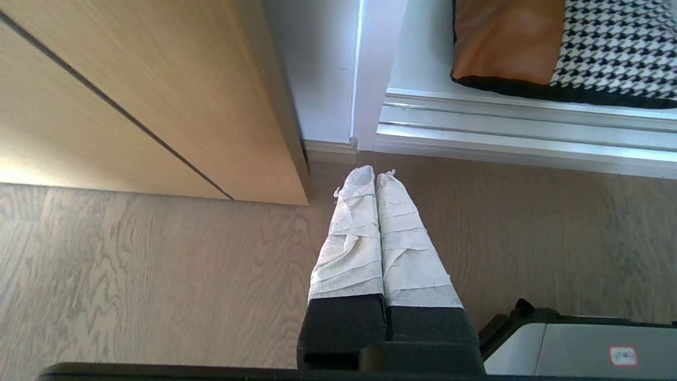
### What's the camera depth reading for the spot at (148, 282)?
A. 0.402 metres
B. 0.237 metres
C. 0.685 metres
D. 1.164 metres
C

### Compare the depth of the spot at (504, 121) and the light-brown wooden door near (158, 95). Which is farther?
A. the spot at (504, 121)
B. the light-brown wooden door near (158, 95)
A

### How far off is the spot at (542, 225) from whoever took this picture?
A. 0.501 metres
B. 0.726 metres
B

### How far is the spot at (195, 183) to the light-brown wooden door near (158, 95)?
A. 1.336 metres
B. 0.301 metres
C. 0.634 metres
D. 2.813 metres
B

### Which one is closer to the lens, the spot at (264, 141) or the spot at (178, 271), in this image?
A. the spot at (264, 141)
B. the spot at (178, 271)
A

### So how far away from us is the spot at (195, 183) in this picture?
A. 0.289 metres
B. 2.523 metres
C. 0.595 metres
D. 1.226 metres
C

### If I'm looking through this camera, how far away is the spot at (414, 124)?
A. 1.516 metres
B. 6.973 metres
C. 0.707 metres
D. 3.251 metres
C

